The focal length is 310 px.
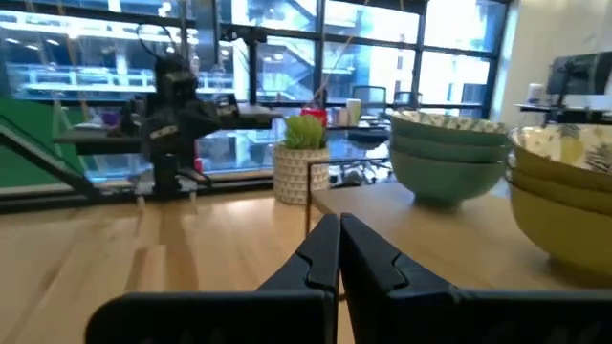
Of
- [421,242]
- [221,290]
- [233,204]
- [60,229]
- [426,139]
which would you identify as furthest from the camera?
[233,204]

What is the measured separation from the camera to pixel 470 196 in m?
0.275

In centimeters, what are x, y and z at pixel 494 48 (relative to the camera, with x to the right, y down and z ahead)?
(240.3, -163.6, 402.9)

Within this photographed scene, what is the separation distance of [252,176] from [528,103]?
3349mm

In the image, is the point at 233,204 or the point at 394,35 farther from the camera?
the point at 394,35

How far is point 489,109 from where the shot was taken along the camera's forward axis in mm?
4226

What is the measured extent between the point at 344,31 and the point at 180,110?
3.574 metres

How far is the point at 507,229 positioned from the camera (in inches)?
9.98

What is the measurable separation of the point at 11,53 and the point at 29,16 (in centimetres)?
34.6

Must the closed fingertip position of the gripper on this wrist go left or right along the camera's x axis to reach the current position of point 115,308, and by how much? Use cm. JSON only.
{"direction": "left", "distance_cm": 3.2}

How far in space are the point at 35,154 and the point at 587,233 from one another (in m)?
0.801

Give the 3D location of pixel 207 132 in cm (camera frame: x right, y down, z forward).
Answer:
(-18.0, -7.0, 53.5)

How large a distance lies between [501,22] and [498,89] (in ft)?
2.900

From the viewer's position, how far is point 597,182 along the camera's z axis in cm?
15.5

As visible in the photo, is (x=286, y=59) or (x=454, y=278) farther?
(x=286, y=59)

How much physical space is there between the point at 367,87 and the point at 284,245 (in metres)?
3.663

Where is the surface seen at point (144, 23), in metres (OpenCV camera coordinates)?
(-1.534, -1.369, 2.809)

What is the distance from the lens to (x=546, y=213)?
17.9 cm

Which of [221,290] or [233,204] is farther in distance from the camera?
[233,204]

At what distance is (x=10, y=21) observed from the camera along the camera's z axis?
2.539 meters

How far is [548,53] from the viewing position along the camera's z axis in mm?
3303

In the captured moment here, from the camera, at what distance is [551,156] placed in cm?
23.2

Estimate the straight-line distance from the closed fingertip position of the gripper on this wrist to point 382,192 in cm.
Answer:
24.0

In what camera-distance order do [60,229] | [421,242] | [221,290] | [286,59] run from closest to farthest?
[421,242], [221,290], [60,229], [286,59]

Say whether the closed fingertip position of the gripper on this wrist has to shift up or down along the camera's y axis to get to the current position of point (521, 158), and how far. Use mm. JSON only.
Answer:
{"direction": "up", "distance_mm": 27}

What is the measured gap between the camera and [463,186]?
0.875 ft

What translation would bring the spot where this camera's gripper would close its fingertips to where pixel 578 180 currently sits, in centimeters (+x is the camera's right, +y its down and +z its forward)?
(12.9, -1.5, 5.2)
